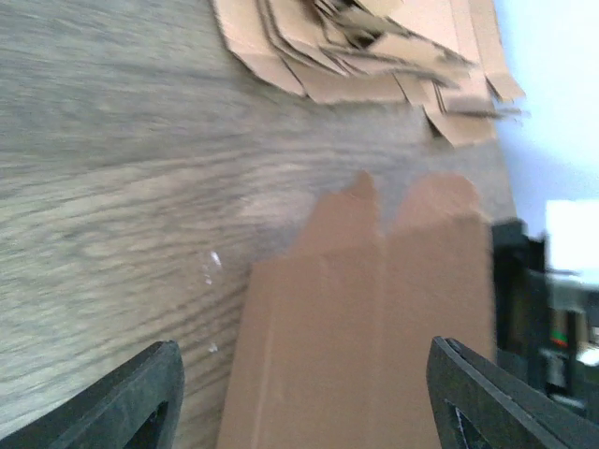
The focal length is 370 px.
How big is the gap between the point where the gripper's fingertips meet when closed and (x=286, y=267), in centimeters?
15.9

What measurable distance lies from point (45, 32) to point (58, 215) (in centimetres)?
11.3

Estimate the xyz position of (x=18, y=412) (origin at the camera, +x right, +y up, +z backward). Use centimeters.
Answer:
(-14.7, -9.5, -18.7)

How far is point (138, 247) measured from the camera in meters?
0.238

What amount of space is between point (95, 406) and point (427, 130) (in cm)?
51.8

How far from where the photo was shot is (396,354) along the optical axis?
175mm

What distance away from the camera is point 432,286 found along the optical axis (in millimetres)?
175

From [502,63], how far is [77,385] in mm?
775

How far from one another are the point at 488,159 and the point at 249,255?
515mm

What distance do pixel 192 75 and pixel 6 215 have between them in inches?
6.29

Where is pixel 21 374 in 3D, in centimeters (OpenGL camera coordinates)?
(-14.8, -7.7, -18.9)

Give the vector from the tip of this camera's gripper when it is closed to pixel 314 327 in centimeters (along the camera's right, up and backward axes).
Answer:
(0.6, -2.4, -12.1)

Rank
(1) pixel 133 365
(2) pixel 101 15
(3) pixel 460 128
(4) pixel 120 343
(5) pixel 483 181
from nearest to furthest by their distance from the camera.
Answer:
(1) pixel 133 365
(4) pixel 120 343
(2) pixel 101 15
(3) pixel 460 128
(5) pixel 483 181

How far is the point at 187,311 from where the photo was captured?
252mm

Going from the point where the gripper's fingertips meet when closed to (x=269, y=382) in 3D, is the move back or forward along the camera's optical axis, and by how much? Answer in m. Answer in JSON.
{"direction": "forward", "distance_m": 0.134}

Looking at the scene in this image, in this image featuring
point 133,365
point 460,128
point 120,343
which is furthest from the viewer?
point 460,128

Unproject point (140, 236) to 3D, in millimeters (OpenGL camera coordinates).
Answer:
(-107, -6, -240)

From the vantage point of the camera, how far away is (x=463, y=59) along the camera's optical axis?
466mm

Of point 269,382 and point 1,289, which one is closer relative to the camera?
point 1,289

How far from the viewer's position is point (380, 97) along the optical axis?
0.407 metres

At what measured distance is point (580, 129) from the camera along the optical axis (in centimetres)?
62.9

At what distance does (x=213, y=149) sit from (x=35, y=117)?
0.114 m

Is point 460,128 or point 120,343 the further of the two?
point 460,128

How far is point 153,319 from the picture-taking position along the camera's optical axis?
0.236m

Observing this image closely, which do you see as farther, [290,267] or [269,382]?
[290,267]

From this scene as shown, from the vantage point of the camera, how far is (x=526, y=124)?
68.5 centimetres

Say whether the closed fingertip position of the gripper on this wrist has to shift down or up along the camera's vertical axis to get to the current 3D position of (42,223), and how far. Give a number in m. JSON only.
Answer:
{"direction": "up", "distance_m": 0.037}
